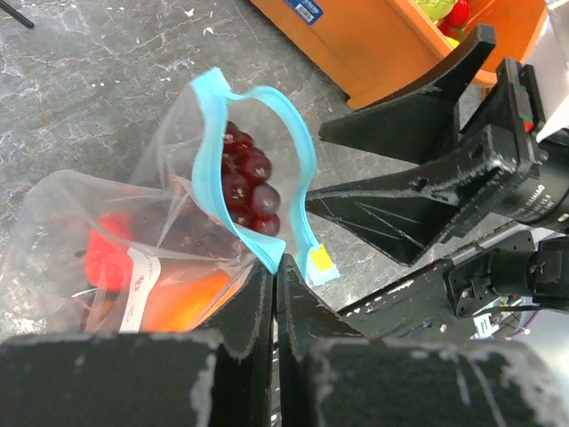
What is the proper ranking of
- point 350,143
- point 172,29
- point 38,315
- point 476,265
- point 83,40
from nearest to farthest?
1. point 350,143
2. point 38,315
3. point 83,40
4. point 172,29
5. point 476,265

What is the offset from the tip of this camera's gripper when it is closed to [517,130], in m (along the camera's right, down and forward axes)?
(0.106, -0.056, 0.020)

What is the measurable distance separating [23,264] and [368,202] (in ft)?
0.913

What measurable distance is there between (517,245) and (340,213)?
18.69 inches

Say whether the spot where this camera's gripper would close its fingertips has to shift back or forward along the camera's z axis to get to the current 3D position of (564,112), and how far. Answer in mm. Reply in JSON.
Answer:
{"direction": "forward", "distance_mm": 21}

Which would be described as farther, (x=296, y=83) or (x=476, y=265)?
(x=476, y=265)

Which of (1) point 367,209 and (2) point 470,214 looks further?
(1) point 367,209

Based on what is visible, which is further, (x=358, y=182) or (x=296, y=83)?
(x=296, y=83)

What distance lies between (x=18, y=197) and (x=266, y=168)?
0.707 ft

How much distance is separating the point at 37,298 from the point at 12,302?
18mm

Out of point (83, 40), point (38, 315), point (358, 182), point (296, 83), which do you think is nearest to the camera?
point (358, 182)

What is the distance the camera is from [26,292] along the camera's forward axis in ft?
1.006

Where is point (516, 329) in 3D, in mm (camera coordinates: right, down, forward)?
(349, 175, 577)

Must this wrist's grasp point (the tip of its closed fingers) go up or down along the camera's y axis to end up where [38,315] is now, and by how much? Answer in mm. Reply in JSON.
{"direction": "down", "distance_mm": 64}

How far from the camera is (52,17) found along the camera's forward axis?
329 mm

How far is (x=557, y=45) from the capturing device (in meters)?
0.177

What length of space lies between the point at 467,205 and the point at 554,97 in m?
0.061

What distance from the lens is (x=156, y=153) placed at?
0.350 metres

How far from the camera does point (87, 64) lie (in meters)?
0.339

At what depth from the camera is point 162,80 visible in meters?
0.368

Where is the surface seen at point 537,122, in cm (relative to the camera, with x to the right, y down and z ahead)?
(11.7, -4.2, 17.7)

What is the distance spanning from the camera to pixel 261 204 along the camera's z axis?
23.7 cm

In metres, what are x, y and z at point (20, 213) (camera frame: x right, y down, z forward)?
(-0.216, 0.000, 0.309)

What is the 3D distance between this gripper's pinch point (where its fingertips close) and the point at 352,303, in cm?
32.6

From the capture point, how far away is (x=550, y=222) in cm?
21.7

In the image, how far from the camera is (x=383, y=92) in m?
0.399

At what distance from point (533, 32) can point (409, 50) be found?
14.2cm
